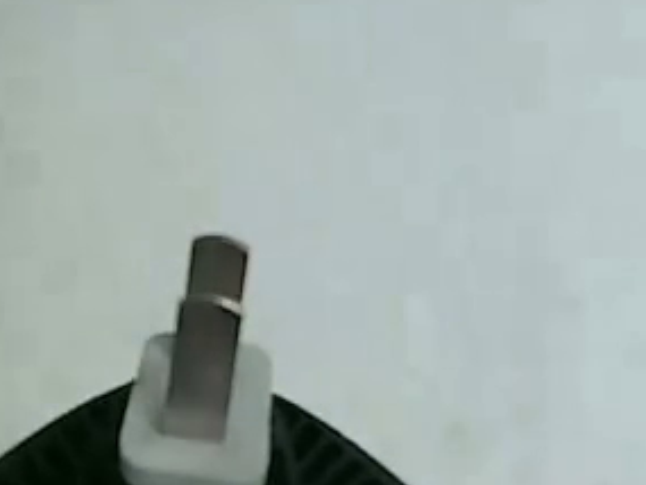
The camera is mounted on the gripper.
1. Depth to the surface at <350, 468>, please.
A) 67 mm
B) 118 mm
B
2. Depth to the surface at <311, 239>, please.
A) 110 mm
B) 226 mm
B
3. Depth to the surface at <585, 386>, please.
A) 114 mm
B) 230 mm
B
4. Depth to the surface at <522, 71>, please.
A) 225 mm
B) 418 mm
A
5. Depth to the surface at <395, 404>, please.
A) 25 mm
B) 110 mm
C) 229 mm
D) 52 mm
C
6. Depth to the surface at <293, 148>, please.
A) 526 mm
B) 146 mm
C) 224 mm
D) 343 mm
C
